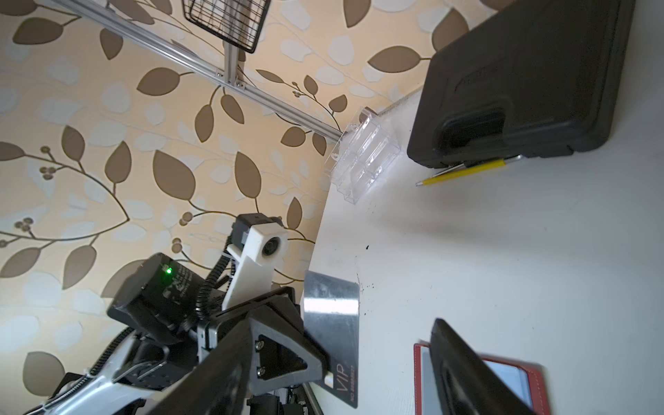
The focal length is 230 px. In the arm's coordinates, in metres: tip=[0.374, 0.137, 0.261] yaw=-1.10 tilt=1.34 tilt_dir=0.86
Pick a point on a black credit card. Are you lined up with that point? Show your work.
Black credit card: at (332, 315)
Spot straight below the gripper: (587, 368)
Error right in the image ≈ -0.085 m
Error up in the image ≈ 0.030 m
Image right, in the arm's axes = (cos(yaw), sin(yaw)) = (cos(-1.10), sin(-1.10)) = (0.454, -0.891)
Image up, in the arm's axes = (-sin(yaw), cos(yaw)) = (0.891, 0.454)
Move = error right × image right + error up × image up = -0.085 × (0.454, -0.891) + 0.030 × (0.891, 0.454) = (-0.012, 0.089) m
New position = tip + move = (0.374, 0.137) + (-0.012, 0.089) = (0.362, 0.226) m
Length of the move = √((-0.012)² + 0.089²) = 0.090 m
Lined up (within 0.02 m)? 0.090 ≥ 0.02, so no
